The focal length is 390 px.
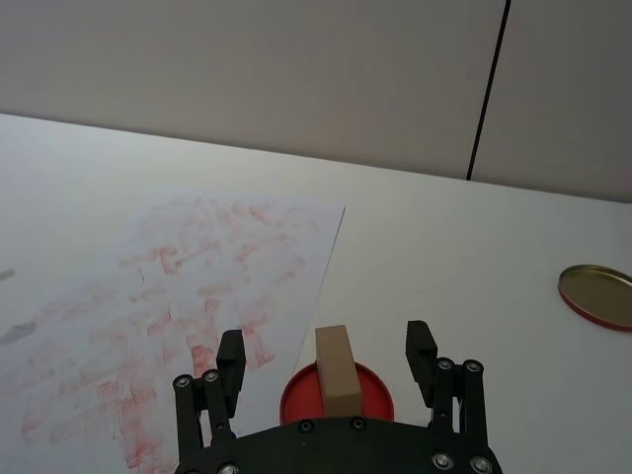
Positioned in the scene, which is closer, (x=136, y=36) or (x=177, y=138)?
(x=136, y=36)

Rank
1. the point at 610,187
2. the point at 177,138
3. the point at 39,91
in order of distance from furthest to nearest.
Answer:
the point at 39,91
the point at 177,138
the point at 610,187

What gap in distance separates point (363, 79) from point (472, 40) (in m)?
0.112

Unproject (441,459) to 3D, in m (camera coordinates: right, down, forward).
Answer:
(0.032, 0.057, 0.098)

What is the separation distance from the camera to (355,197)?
416 mm

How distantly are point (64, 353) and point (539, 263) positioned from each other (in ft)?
1.217

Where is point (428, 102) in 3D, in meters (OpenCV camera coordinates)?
(0.120, -0.143, 0.411)

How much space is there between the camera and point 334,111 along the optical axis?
1.487 feet

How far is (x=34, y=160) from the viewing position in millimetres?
502

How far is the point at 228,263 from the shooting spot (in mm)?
336

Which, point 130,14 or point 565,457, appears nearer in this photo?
point 565,457

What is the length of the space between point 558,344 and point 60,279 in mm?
384

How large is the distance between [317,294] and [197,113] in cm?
34.2

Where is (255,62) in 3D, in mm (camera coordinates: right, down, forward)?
(-69, -204, 452)

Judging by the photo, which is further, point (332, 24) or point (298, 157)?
point (298, 157)

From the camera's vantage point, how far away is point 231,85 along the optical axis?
1.575 ft

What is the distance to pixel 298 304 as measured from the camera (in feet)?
0.977

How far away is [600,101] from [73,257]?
500 millimetres

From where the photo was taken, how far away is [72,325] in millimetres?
281

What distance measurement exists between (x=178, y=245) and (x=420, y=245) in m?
0.220

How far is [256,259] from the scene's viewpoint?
1.112ft

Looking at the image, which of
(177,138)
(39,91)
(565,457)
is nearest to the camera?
(565,457)

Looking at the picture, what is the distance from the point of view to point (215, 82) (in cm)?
48.6
